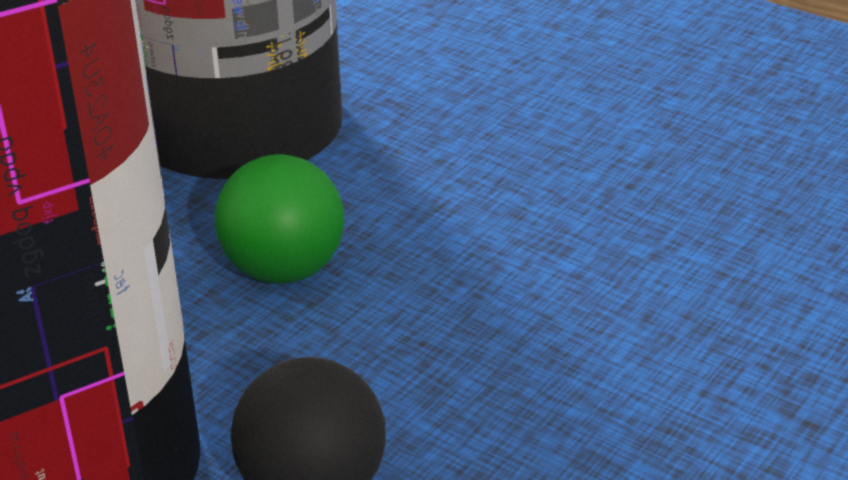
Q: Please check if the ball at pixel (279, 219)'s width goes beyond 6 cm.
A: no
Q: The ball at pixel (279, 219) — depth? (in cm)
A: 44.6
